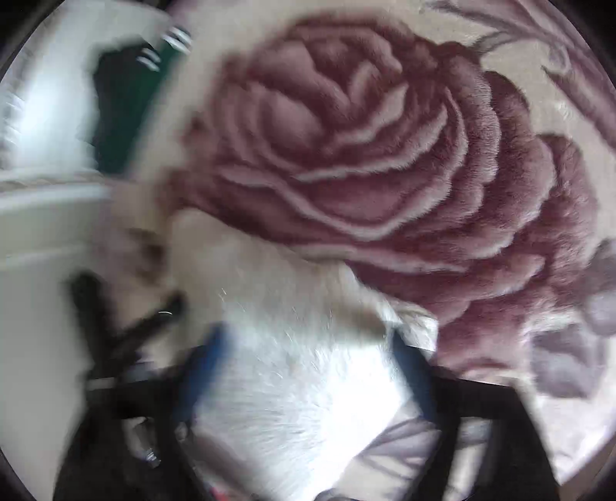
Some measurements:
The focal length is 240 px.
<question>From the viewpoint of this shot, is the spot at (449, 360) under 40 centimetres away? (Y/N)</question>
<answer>Y</answer>
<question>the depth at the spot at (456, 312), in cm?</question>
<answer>17.4 centimetres</answer>
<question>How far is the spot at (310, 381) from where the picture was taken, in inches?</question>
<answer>5.5 inches</answer>
